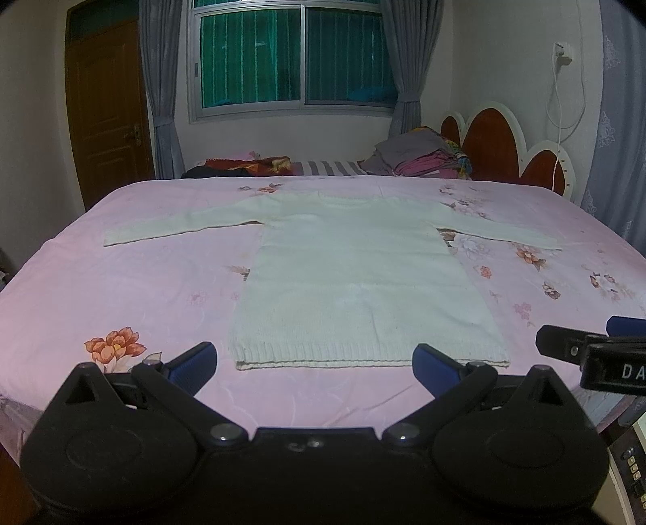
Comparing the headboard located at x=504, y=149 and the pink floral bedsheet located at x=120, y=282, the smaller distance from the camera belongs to the pink floral bedsheet.
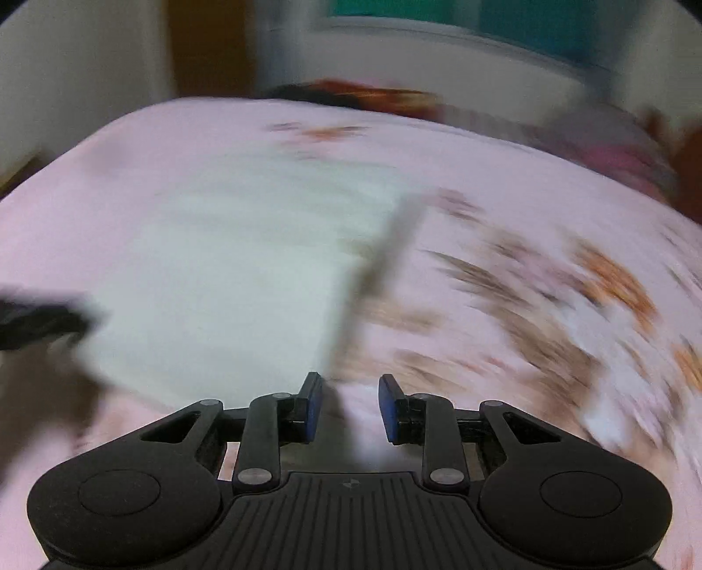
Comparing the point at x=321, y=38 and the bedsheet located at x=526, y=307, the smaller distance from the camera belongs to the bedsheet located at x=526, y=307.
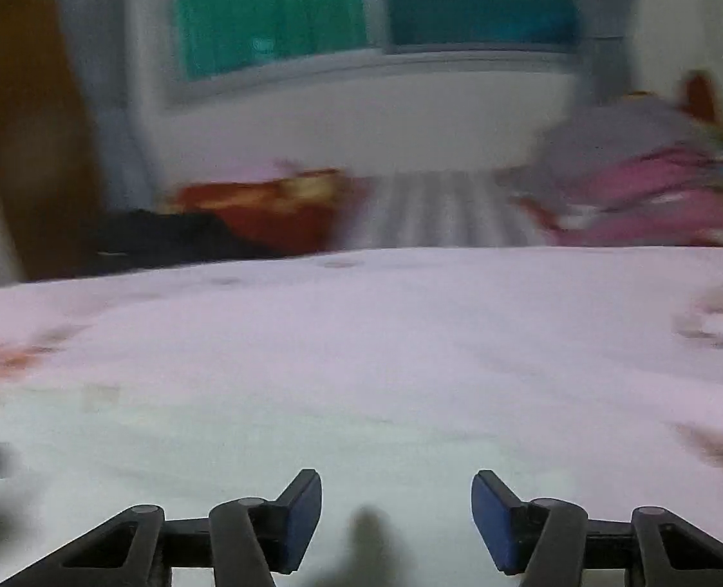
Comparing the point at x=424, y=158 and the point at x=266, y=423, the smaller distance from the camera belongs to the point at x=266, y=423.
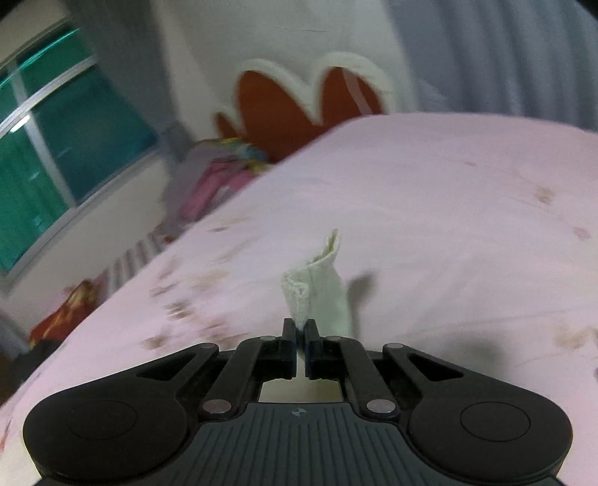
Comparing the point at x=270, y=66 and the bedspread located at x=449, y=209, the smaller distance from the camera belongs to the bedspread located at x=449, y=209.
